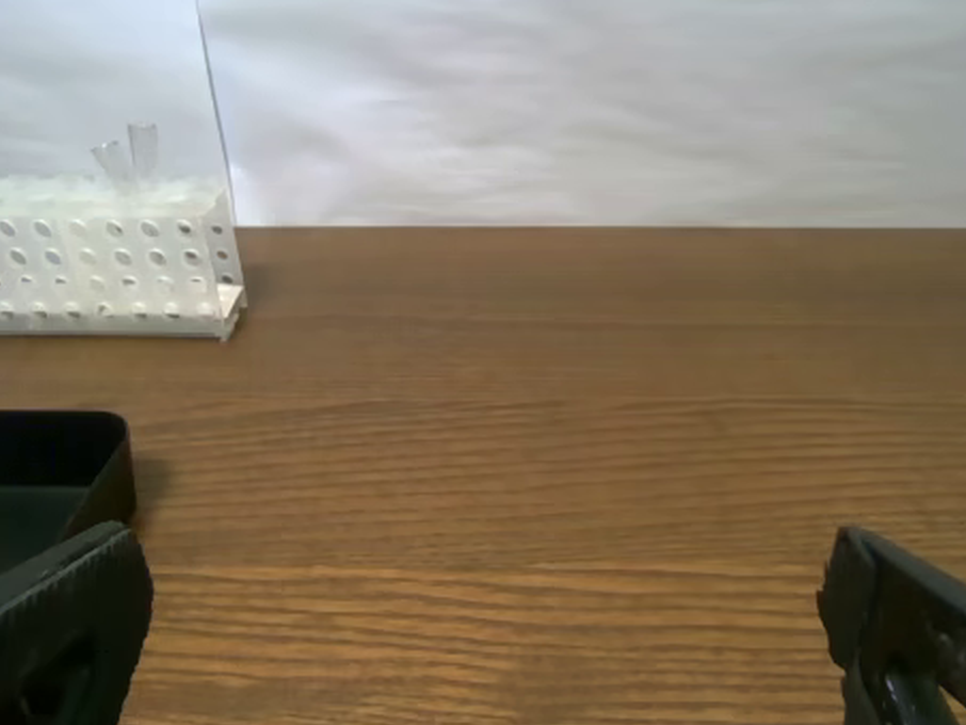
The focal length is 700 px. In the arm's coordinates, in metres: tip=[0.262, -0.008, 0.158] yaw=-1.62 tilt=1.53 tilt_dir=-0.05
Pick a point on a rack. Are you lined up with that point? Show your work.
Rack: at (77, 265)
Spot straight below the gripper: below the picture
Error right in the picture ≈ -0.266 m
Error up in the picture ≈ 0.339 m
Picture right, in the arm's axes = (cos(yaw), sin(yaw)) = (cos(-1.62), sin(-1.62)) = (-0.049, -0.999)
Picture up, in the arm's axes = (-sin(yaw), cos(yaw)) = (0.999, -0.049)
Move = error right * picture right + error up * picture up = -0.266 * (-0.049, -0.999) + 0.339 * (0.999, -0.049) = (0.352, 0.249) m
Goal = tip + move = (0.262, -0.008) + (0.352, 0.249) = (0.614, 0.241) m
Distance to move = sqrt(0.352^2 + 0.249^2) = 0.431 m
Lined up (within 0.02 m)? 0.431 >= 0.02, so no
